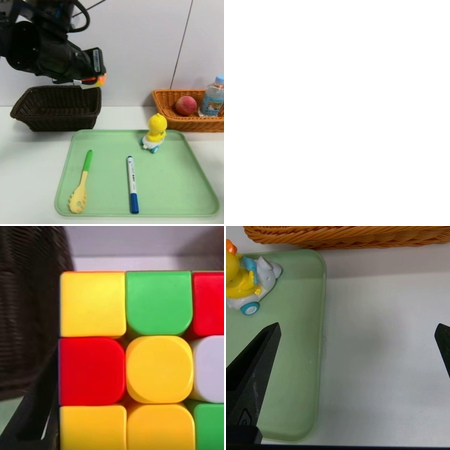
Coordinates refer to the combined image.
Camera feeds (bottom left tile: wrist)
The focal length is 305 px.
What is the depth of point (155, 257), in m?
0.44
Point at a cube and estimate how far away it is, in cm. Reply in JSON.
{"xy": [159, 370], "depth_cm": 8.1}
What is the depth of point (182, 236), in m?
0.41
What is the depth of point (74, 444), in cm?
8.0
